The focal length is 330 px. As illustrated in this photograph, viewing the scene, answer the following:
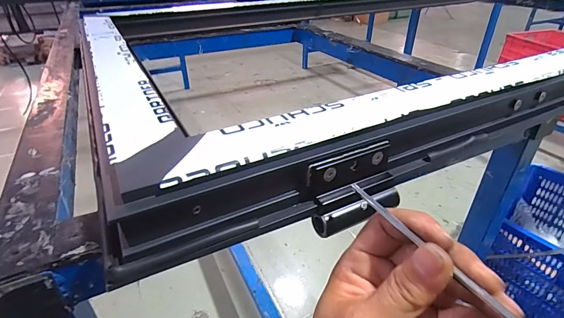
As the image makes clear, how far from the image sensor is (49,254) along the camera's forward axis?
213mm

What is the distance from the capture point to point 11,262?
0.684 ft

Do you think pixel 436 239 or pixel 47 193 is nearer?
pixel 436 239

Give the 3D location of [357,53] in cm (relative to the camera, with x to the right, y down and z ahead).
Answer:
(16.1, -22.3, 69.5)

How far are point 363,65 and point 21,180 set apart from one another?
61.2 centimetres

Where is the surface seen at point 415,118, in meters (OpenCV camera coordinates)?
(0.113, -0.034, 0.278)

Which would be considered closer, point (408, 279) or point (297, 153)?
point (408, 279)

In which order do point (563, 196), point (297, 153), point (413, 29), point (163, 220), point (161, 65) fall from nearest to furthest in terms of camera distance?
point (163, 220) < point (297, 153) < point (563, 196) < point (413, 29) < point (161, 65)

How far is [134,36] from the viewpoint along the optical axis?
0.728 metres

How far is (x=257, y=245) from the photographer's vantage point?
4.162ft

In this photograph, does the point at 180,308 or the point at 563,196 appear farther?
the point at 563,196

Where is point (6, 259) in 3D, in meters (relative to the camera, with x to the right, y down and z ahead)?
(-0.177, 0.065, 0.211)

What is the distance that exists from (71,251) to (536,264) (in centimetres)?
117.1

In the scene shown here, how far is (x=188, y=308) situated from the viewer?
104.8 cm

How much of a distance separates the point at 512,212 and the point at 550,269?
1.164ft

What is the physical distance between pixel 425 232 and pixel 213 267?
107.0 cm

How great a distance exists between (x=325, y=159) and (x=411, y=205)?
1357 mm

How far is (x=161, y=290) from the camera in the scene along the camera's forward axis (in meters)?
1.101

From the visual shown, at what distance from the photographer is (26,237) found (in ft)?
0.740

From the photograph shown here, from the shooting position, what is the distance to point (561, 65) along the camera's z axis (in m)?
0.388

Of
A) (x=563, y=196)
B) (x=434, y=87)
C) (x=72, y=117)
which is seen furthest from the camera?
(x=563, y=196)

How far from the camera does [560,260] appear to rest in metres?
0.884

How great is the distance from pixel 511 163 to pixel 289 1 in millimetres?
701
